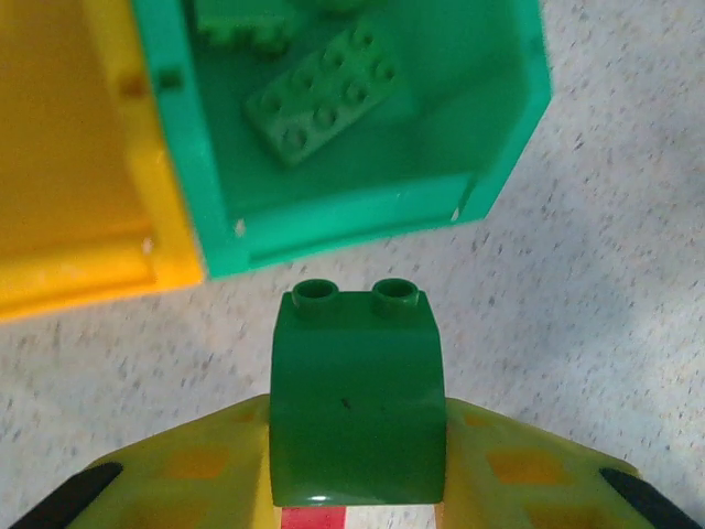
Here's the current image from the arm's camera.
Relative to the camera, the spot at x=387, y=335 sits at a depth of 82 mm.
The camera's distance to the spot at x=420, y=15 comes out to 187 mm.
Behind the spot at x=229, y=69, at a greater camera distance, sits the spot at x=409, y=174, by 29 mm.
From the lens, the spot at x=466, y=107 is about 178 mm away.
